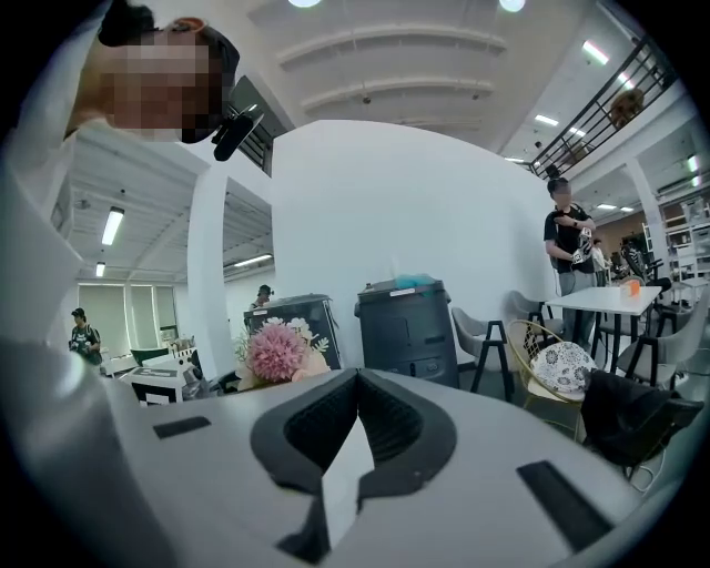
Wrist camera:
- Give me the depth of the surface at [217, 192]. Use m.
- 1.131 m.
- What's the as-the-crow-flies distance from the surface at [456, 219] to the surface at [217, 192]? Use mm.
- 2332 mm.
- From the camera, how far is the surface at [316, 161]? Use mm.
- 1832 mm.
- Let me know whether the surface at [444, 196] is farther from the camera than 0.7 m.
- Yes.
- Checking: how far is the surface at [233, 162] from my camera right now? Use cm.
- 128.2 cm.
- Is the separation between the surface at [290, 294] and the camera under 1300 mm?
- No.
